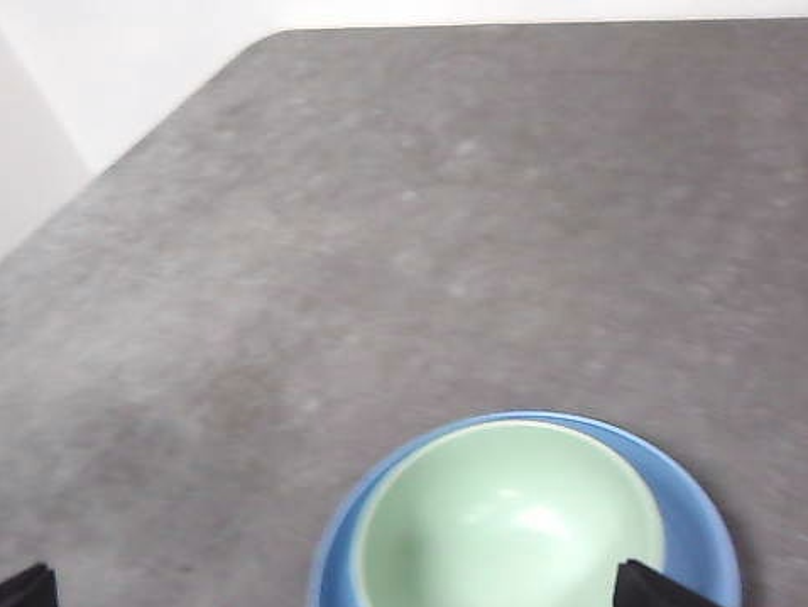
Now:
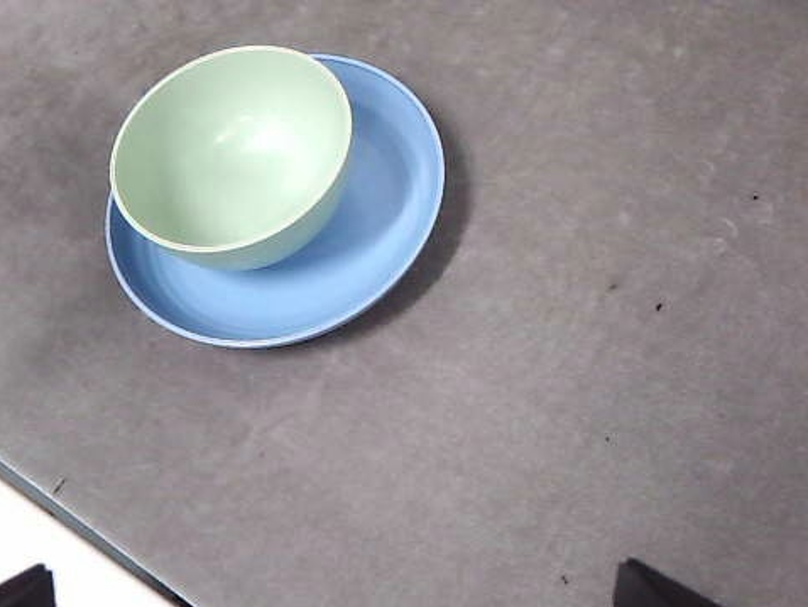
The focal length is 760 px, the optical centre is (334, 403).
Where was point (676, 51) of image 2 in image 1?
[720, 360]
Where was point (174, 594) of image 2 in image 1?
out of view
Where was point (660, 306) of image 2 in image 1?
out of view
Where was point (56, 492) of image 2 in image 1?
out of view
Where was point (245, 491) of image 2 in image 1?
out of view
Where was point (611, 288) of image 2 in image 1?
out of view
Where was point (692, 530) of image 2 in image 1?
out of view
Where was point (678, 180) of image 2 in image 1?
[743, 495]
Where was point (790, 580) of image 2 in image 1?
out of view
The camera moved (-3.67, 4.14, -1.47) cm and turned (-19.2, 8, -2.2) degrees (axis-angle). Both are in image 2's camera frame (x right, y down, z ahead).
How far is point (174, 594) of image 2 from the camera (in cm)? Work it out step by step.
Match in image 1: out of view, so can't triangulate
Depth by eye ≈ 38.7 cm
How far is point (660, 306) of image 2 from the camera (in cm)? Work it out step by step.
Match in image 1: out of view, so can't triangulate
Depth by eye ≈ 38.8 cm
